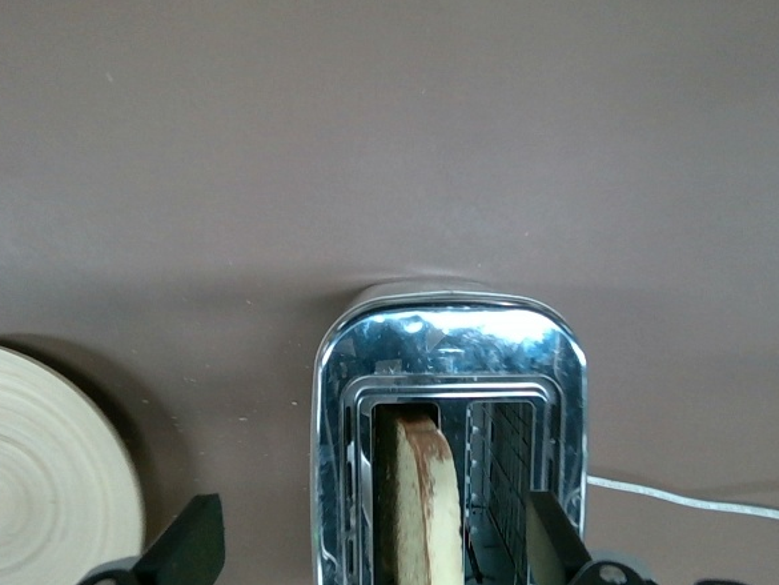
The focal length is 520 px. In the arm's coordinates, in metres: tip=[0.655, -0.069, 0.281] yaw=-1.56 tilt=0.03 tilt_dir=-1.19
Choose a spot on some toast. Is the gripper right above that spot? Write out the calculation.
Toast: pixel (428, 520)
Spot straight below the gripper: (380, 403)
Error right in the image: about 0.023 m
Error up in the image: about -0.046 m
Image right, in the arm's axes = (cos(yaw), sin(yaw)) = (cos(-1.56), sin(-1.56)) = (0.011, -1.000)
Image up, in the arm's axes = (-sin(yaw), cos(yaw)) = (1.000, 0.011)
Move = error right * image right + error up * image up = 0.023 * (0.011, -1.000) + (-0.046) * (1.000, 0.011) = (-0.046, -0.024) m
Target = tip + move = (0.655, -0.069) + (-0.046, -0.024) = (0.609, -0.093) m
Distance to move = sqrt((-0.046)^2 + (-0.024)^2) = 0.052 m
Lined up (within 0.02 m)? 0.052 >= 0.02, so no
